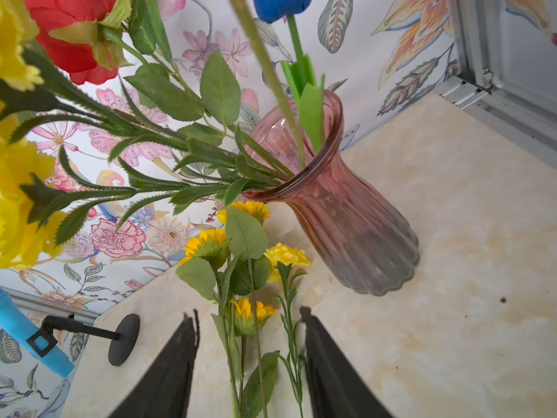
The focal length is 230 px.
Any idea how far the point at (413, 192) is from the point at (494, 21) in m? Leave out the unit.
0.231
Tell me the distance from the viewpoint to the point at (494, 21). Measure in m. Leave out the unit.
0.334
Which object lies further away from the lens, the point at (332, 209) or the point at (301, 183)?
point at (332, 209)
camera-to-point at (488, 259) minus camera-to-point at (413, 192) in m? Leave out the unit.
-0.073
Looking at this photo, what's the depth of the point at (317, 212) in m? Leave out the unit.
0.205
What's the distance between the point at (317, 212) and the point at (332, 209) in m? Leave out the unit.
0.012
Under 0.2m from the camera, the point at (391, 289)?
no
